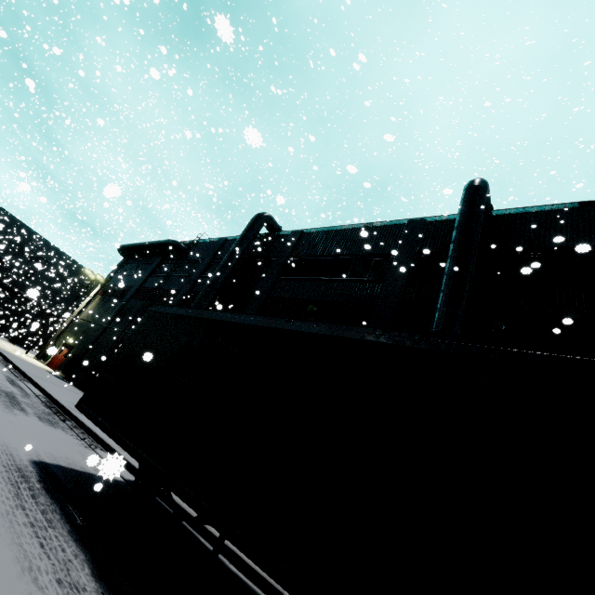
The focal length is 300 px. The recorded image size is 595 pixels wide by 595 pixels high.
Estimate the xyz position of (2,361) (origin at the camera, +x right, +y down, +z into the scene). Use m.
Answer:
(-17.64, 3.81, 17.78)

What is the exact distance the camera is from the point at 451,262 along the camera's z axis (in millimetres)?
11133

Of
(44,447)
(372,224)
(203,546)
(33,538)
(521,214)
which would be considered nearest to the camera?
(33,538)

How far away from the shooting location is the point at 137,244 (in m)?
31.3

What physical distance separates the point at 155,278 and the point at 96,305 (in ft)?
26.9

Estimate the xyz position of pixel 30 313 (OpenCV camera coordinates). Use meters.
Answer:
(-42.90, 2.61, 47.75)

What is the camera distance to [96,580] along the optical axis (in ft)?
11.9

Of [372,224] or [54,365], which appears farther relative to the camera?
[54,365]

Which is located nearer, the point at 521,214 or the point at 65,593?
the point at 65,593

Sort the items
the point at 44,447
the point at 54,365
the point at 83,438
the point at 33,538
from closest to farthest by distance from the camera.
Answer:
the point at 33,538
the point at 44,447
the point at 83,438
the point at 54,365

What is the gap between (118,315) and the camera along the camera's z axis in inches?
1029

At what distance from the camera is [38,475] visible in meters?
5.63

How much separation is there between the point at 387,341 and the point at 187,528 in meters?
6.25

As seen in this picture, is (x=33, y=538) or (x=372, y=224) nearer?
(x=33, y=538)

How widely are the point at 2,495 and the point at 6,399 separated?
776 centimetres

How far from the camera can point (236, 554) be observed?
5.84 meters

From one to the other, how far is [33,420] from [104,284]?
1067 inches

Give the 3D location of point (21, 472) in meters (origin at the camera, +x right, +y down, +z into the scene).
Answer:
(-5.03, 3.20, 5.43)

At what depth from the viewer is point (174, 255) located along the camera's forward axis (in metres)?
28.6

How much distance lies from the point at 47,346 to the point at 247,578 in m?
32.9

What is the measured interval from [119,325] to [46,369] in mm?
6160

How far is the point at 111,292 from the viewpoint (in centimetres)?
3034

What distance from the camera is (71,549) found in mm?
3957
